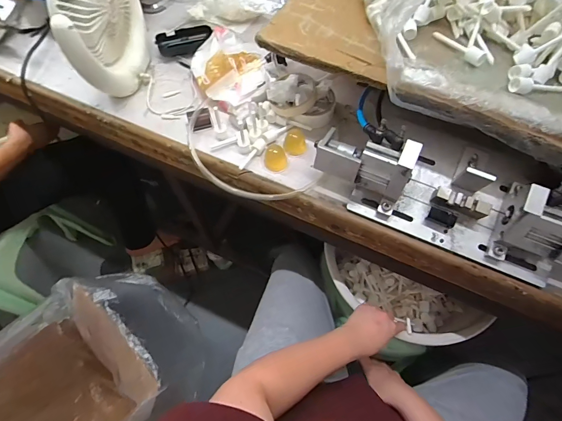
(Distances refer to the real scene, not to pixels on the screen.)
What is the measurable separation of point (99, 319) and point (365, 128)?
2.183ft

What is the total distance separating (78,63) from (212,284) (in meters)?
0.84

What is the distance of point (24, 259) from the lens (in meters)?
1.15

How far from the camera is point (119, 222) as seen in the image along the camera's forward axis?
1.07 m

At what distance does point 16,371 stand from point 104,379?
0.29 meters

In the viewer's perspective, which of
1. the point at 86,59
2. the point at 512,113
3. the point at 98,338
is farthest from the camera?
the point at 98,338

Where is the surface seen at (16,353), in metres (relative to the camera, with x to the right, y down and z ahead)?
(-0.505, 0.274, 0.665)

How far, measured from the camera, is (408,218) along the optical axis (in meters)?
0.46

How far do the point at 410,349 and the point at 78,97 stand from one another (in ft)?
2.65

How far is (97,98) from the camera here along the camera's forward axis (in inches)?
24.55

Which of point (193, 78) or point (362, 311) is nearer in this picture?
point (362, 311)

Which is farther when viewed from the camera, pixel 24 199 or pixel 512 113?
pixel 24 199

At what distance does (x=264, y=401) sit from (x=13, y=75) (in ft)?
2.33

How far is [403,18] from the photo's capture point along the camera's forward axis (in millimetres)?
383

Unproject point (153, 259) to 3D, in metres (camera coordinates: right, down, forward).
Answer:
(-0.426, 0.166, 1.146)

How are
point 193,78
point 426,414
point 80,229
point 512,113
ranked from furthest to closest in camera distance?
point 80,229 → point 193,78 → point 426,414 → point 512,113

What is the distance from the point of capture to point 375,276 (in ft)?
2.15

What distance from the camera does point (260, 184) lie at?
0.52m

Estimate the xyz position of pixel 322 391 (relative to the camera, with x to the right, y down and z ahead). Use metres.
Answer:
(0.054, 0.230, 0.418)

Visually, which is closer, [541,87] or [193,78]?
[541,87]

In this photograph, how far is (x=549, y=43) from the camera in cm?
41.6

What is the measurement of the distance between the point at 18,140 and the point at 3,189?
160 millimetres

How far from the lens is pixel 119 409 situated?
0.94 metres
